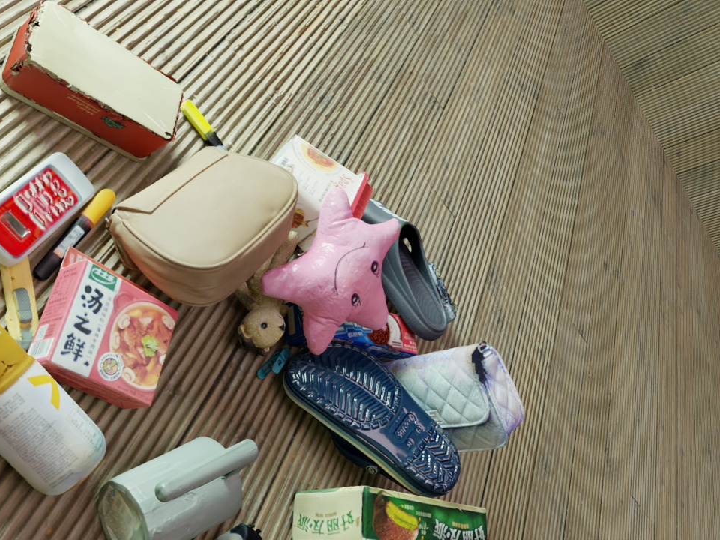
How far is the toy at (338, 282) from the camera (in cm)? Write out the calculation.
Edges: (399, 224), (306, 341)
Physical size ≈ 17.8 cm
Size in pixels = √((399 − 306)² + (341 − 224)²) = 149 px
Focal length ≈ 690 px
Depth = focal length × physical size ÷ size in pixels = 690 × 17.8 ÷ 149 = 82.4 cm
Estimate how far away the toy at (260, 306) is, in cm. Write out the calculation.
Edges: (289, 232), (272, 348)
Physical size ≈ 13.9 cm
Size in pixels = √((289 − 272)² + (348 − 232)²) = 117 px
Depth = focal length × physical size ÷ size in pixels = 690 × 13.9 ÷ 117 = 82.0 cm
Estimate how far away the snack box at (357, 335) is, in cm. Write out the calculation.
Edges: (285, 321), (416, 339)
Physical size ≈ 17.4 cm
Size in pixels = √((416 − 285)² + (339 − 321)²) = 132 px
Depth = focal length × physical size ÷ size in pixels = 690 × 17.4 ÷ 132 = 91.0 cm
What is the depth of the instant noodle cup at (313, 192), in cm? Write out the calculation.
Edges: (278, 150), (309, 247)
Physical size ≈ 13.1 cm
Size in pixels = √((309 − 278)² + (247 − 150)²) = 102 px
Depth = focal length × physical size ÷ size in pixels = 690 × 13.1 ÷ 102 = 88.6 cm
